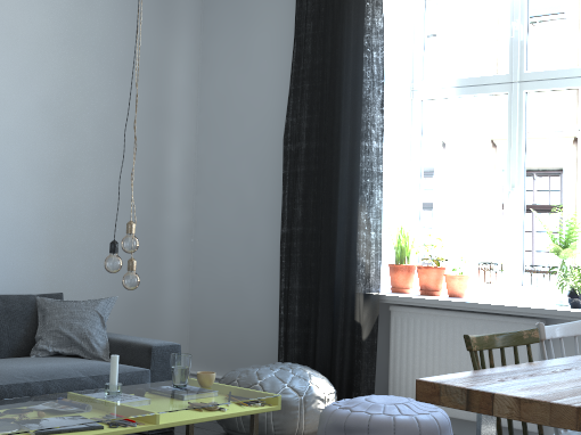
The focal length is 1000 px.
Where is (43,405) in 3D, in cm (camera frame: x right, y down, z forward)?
(-257, 195, 1063)

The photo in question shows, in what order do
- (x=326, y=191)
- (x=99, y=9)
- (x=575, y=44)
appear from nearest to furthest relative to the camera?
(x=575, y=44)
(x=326, y=191)
(x=99, y=9)

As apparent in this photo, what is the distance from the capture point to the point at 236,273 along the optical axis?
6910 mm

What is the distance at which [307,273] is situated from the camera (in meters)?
6.27

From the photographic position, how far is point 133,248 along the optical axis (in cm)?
415

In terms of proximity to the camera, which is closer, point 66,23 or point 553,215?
point 553,215

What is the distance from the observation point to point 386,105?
6344 mm

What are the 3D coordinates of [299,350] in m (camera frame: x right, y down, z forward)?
(0.05, 0.82, 6.29)

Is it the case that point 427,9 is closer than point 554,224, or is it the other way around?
point 554,224

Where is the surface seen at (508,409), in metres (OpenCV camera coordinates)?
(0.58, 0.51, 2.70)

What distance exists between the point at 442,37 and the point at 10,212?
2.92 m

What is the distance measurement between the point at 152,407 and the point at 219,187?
419 cm

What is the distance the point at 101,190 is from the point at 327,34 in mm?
1812

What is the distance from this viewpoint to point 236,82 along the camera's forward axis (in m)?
6.98

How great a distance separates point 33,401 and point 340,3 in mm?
6700

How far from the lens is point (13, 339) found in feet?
18.6

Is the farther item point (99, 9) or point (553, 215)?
point (99, 9)

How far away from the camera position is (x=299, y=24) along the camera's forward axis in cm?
640

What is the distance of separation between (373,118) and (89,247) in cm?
207

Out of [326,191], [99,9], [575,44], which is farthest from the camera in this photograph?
[99,9]

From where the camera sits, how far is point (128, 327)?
269 inches

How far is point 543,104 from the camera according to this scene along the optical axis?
19.3ft

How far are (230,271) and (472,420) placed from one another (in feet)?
6.84
